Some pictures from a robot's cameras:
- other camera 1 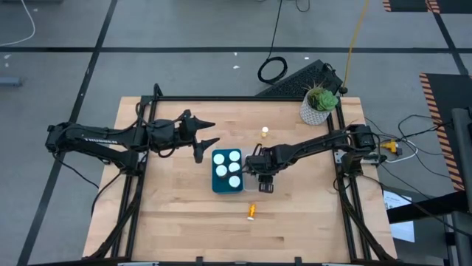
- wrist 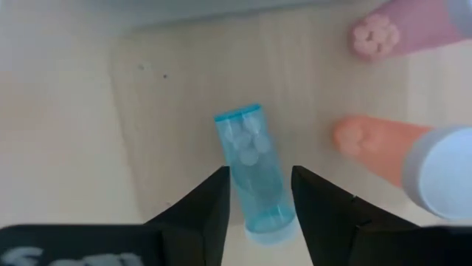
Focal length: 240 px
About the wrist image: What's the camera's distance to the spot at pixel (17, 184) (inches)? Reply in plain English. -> Close to 5.1 inches.
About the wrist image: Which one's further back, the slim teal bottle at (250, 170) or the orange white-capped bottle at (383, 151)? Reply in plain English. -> the slim teal bottle
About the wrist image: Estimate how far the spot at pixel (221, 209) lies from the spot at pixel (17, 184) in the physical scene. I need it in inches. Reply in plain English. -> Estimated: 4.9 inches.
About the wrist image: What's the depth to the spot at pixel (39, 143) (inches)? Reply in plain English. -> It's roughly 4.9 inches from the lens.
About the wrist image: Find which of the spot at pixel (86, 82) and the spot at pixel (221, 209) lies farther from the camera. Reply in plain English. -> The spot at pixel (86, 82) is further away.
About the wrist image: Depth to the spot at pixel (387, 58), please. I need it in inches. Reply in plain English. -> It's 4.6 inches away.
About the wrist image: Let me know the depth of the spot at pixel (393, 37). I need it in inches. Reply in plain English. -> 4.2 inches from the camera.
